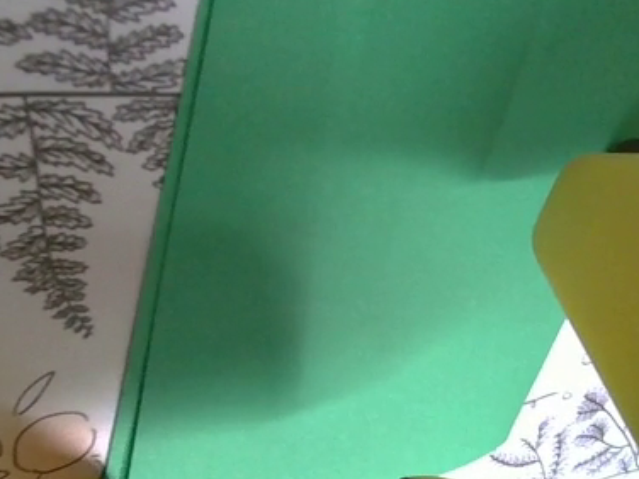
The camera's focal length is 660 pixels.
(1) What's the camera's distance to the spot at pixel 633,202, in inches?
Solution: about 3.3 in
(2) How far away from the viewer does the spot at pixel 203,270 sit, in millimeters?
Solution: about 81 mm
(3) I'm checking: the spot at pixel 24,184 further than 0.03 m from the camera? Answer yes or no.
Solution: yes
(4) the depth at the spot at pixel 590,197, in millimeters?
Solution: about 90 mm
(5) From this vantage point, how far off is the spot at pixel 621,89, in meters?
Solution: about 0.114 m
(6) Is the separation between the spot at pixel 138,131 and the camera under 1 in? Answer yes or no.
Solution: no
